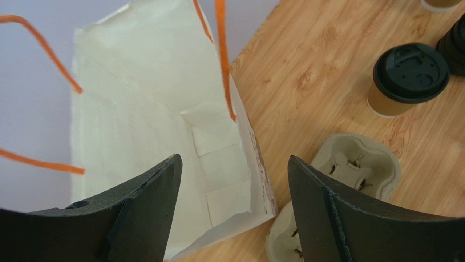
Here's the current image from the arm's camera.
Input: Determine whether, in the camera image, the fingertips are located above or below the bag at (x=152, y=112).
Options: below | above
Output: below
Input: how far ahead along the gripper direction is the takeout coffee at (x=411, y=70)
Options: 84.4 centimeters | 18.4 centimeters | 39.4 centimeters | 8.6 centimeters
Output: 18.4 centimeters
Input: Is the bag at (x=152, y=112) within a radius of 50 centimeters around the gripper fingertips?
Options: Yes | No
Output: Yes
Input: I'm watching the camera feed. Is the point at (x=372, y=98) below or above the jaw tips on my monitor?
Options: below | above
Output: above
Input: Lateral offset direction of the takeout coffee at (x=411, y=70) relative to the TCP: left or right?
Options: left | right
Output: right
